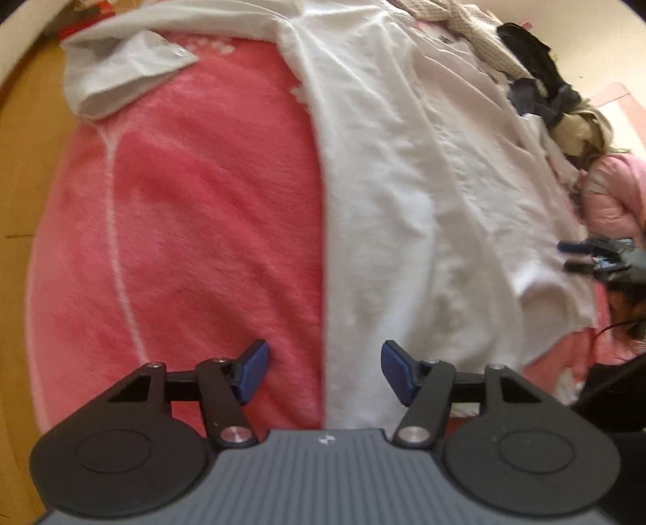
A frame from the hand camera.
fuzzy pink blanket pixel: x=194, y=226
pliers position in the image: not in the image
viewer distance to the spot at pixel x=277, y=22: 229 millimetres
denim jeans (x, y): no denim jeans visible
point-to-point distance the spot at pixel x=283, y=206–the spot at pixel x=219, y=278: 65 millimetres
